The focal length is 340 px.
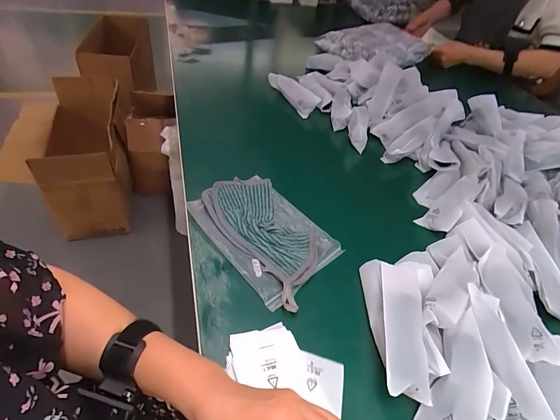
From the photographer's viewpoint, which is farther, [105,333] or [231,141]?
[231,141]

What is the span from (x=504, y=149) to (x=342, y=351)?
1.591 feet

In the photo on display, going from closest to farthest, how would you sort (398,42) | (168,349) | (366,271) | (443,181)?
(168,349)
(366,271)
(443,181)
(398,42)

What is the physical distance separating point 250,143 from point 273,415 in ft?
2.91

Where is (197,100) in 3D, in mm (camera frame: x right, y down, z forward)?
(-243, -323, 1016)

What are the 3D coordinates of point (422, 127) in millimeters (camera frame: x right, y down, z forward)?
(287, -166, 691)

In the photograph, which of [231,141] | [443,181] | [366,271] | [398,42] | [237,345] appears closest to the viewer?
[237,345]

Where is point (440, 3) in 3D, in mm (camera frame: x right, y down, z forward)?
(493, -635, 1055)

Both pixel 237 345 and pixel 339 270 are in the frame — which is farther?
pixel 339 270

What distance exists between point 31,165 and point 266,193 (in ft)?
3.06

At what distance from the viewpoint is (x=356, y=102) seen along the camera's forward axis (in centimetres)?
81.9

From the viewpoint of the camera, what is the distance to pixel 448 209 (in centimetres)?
55.9

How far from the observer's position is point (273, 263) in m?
0.47

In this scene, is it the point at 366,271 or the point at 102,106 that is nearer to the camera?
the point at 366,271

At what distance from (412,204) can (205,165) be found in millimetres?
721

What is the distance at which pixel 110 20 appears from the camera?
2.10m

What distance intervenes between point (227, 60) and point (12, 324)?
3.240 ft

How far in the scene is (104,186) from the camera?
3.937ft

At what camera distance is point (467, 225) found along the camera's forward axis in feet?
1.70

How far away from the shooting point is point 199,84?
3.160 ft

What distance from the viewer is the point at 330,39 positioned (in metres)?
0.98

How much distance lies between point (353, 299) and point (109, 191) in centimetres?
105.9

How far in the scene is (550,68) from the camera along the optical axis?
0.96 metres
